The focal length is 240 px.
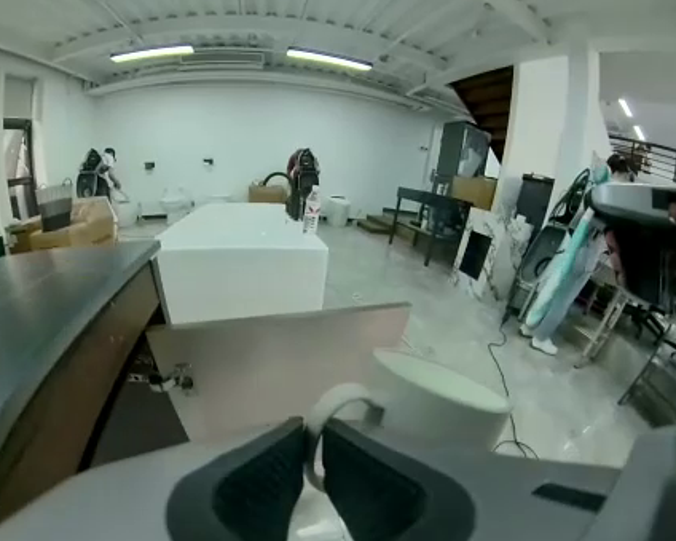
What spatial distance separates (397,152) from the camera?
4808 millimetres

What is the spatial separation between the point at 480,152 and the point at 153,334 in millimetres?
4146

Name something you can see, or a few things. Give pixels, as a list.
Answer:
- cup (437, 394)

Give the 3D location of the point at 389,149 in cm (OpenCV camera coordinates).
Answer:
(108.3, -248.3, 474.2)

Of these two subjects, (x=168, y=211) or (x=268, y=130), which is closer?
(x=168, y=211)

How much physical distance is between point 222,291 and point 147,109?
15.489 ft

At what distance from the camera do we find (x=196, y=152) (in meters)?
3.742

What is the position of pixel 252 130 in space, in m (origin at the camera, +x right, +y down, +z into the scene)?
(-1.461, -2.571, 3.910)

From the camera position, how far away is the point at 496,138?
3323 mm

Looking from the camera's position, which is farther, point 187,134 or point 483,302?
point 187,134

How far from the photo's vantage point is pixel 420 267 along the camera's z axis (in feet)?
9.253

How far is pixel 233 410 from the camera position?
0.304m

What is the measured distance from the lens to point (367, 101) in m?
4.284

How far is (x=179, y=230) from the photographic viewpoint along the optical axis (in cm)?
102.6

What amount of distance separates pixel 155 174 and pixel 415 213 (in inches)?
209.55

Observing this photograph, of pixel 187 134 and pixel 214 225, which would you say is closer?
pixel 214 225

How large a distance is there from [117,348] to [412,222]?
373.5cm

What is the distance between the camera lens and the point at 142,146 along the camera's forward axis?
333.7 cm
